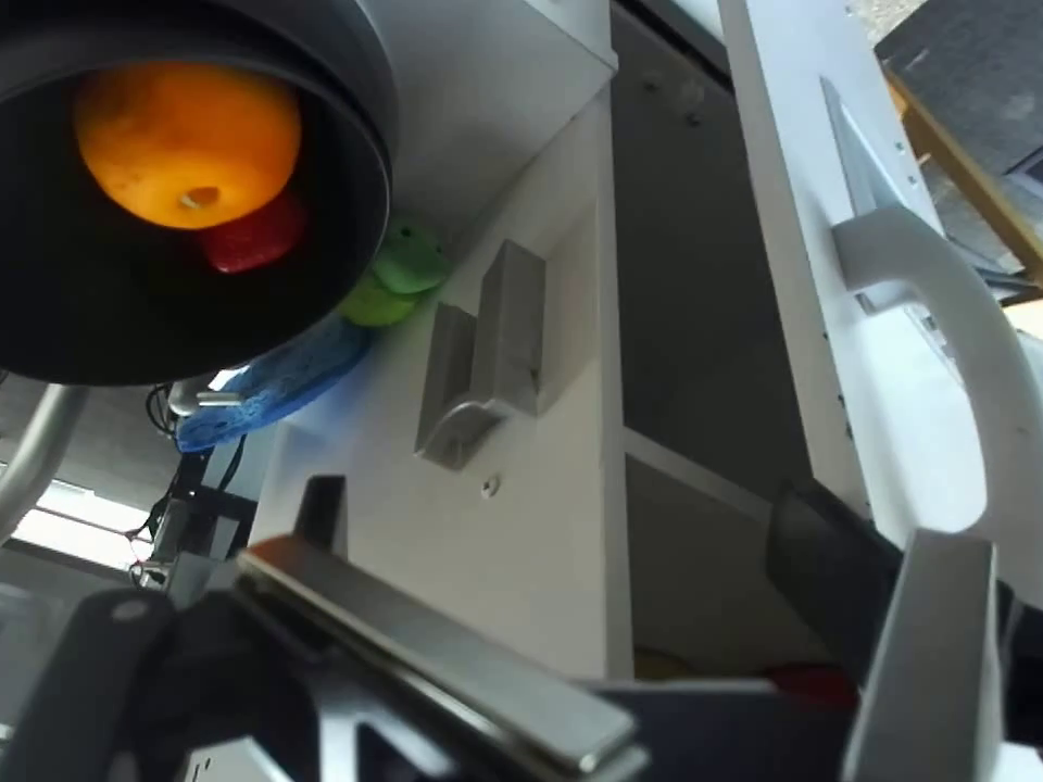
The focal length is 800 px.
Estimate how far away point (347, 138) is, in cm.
29.9
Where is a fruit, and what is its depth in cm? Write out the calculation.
Location: (188, 126)
Edge pixels: (78, 144), (299, 144)
Span in pixels = 299 − 78 = 221 px
Physical span ≈ 7.5 cm
Distance from the camera = focal length × physical span ÷ span in pixels = 800 × 7.5 ÷ 221 = 27.1 cm
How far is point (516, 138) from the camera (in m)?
0.327
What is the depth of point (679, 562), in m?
0.265
